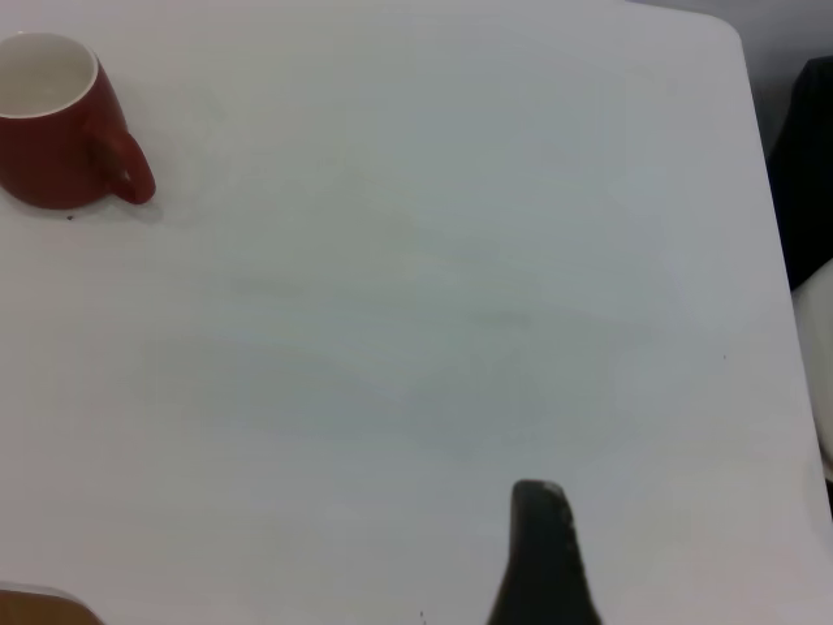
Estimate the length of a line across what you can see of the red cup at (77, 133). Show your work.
True size ≈ 10.8 cm
Edge pixels: (77, 42), (77, 206)
Size in the image = 206 - 42 = 164 px
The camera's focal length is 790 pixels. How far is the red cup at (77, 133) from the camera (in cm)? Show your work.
Depth = focal length * true size / size in the image = 790 * 10.8 / 164 = 52.0 cm
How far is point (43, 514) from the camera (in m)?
0.452
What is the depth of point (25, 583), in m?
0.432
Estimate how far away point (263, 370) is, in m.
0.511
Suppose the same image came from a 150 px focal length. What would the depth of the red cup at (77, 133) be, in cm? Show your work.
Depth = focal length * true size / size in the image = 150 * 10.8 / 164 = 9.9 cm
